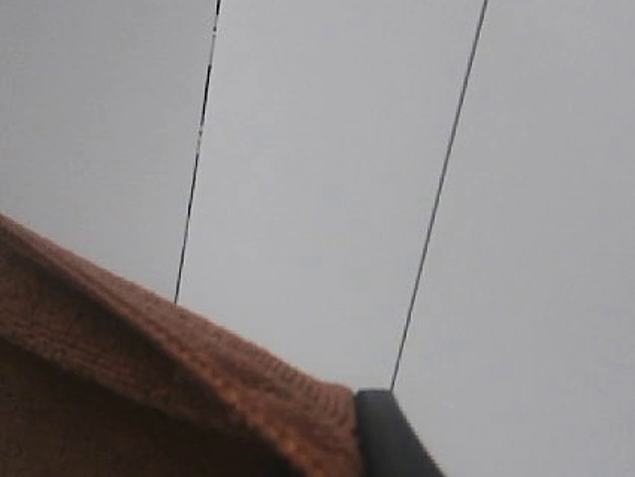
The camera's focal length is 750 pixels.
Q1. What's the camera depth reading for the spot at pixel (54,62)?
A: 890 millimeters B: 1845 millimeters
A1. A

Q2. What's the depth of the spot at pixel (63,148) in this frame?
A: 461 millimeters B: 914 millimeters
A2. B

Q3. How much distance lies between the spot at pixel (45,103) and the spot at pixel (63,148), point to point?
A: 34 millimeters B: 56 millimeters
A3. B

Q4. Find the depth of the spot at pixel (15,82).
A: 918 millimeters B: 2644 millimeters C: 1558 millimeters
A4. A

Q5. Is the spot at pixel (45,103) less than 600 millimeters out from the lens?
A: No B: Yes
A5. A

